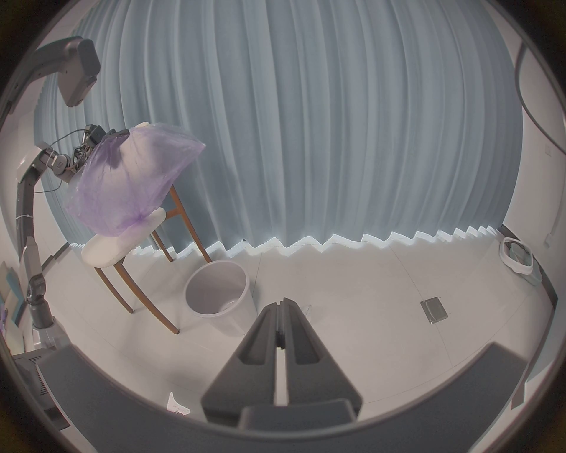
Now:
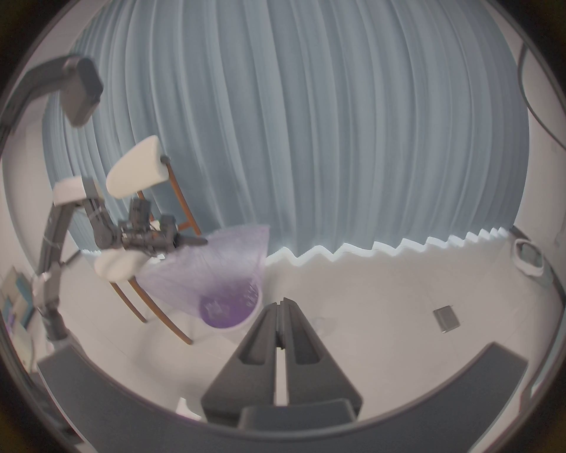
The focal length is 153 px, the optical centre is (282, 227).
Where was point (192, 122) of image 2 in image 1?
[185, 108]
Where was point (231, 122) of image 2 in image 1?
[224, 109]
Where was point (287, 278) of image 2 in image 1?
[276, 267]
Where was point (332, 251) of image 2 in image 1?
[322, 242]
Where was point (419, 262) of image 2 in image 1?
[407, 255]
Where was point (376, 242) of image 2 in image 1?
[365, 235]
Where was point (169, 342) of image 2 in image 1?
[156, 332]
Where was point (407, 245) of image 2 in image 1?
[396, 238]
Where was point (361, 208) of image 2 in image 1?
[351, 200]
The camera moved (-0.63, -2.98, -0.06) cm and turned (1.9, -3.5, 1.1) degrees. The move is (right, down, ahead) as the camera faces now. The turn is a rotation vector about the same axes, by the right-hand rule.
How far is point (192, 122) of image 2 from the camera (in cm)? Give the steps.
Match in image 1: (185, 108)
Lens distortion: too large to triangulate
Depth ≈ 57.7 cm
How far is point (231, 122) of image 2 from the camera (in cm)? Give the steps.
Match in image 1: (224, 109)
Lens distortion: too large to triangulate
Depth ≈ 58.6 cm
